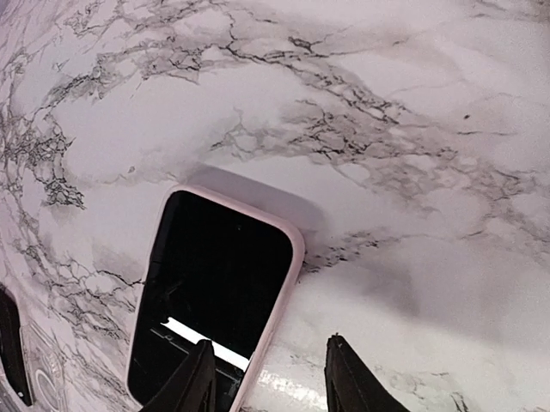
How far laterally do the gripper fingers have to travel to be aligned with the phone at (226, 259) in cm?
left 1.9cm
the 3d offset from hand to the pale pink case at (287, 227) in hand frame
In cm, please.
right 0.7cm, then up 2.5cm, then forward 4.5cm
Robot self-check: advance 10cm in gripper direction; still short of the phone at (226, 259)? Reply YES or NO.
NO
